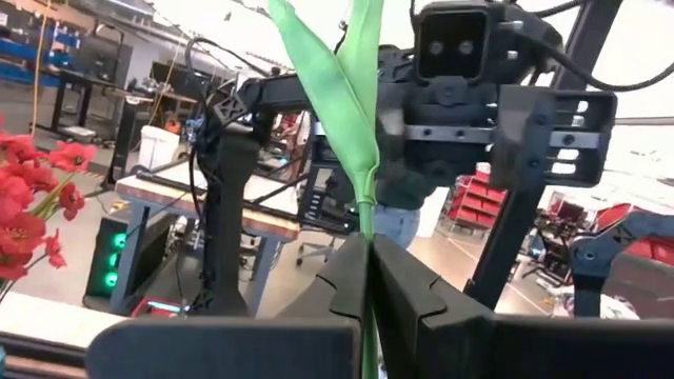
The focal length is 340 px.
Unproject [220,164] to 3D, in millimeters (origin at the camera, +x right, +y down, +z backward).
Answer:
(-156, -36, -447)

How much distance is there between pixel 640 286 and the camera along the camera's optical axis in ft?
8.43

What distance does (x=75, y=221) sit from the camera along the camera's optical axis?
105.75 inches

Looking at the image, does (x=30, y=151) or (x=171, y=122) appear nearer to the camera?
(x=30, y=151)

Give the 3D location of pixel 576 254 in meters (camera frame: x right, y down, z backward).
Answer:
(0.423, 0.110, -0.602)

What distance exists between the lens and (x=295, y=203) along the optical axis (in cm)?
181.5

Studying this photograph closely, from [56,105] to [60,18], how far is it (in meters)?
1.14

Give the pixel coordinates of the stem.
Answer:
(365, 227)

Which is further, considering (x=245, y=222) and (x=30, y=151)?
(x=245, y=222)

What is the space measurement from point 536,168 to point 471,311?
0.544ft

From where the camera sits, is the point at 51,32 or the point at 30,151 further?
the point at 51,32

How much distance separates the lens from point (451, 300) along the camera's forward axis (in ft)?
0.21

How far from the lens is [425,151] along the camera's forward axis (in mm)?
230

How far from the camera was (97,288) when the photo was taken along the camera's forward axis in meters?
1.80

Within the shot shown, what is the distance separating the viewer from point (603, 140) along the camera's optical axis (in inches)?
7.88

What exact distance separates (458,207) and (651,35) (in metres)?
3.43

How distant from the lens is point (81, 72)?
4615mm

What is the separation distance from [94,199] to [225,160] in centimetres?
347.1
